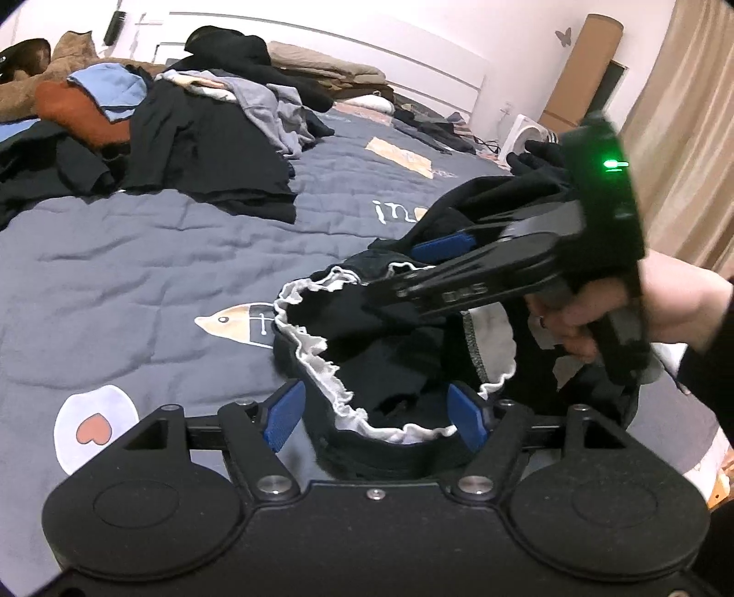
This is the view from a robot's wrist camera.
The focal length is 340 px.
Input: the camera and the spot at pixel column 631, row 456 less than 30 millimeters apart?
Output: no
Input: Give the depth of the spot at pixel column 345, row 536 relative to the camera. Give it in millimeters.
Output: I'd estimate 48 millimeters.
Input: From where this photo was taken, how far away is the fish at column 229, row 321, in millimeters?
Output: The depth is 267 millimeters.
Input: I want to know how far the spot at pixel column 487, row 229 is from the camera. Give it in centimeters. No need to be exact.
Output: 25 centimeters or so.
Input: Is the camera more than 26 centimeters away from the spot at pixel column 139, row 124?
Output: yes
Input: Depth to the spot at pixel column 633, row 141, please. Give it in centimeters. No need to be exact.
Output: About 132 centimeters from the camera.
